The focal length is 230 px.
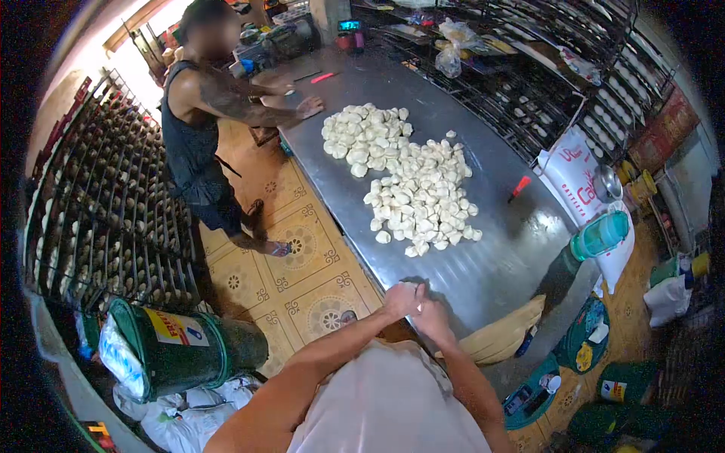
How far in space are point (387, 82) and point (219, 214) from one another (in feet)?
4.091

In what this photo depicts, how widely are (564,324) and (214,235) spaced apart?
2.337 meters

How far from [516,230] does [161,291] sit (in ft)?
5.838

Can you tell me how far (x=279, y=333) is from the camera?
54.67 inches

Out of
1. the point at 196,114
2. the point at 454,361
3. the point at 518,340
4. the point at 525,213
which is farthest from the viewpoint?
the point at 196,114

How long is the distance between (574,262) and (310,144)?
3.865ft

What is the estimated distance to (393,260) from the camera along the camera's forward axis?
2.303ft

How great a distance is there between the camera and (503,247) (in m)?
0.687

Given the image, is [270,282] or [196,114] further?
[270,282]

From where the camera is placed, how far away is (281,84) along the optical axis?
1059mm

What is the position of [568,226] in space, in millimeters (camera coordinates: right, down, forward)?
(805, -6, 694)

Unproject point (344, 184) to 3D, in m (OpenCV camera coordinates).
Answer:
(-0.097, -0.154, 0.826)

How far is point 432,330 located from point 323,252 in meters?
1.149

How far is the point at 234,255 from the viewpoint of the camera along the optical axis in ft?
5.244

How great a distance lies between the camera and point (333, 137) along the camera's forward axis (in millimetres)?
846

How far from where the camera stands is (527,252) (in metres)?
0.678

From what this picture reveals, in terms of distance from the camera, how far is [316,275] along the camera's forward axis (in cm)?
151.3

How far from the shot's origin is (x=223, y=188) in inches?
45.65

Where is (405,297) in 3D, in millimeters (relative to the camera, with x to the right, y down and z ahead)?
(84, 175, 557)

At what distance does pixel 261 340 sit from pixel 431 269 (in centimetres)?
123.2

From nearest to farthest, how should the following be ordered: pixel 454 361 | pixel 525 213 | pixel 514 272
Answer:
pixel 454 361, pixel 514 272, pixel 525 213

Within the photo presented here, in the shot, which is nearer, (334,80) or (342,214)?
(342,214)

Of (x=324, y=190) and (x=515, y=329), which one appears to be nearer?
(x=515, y=329)
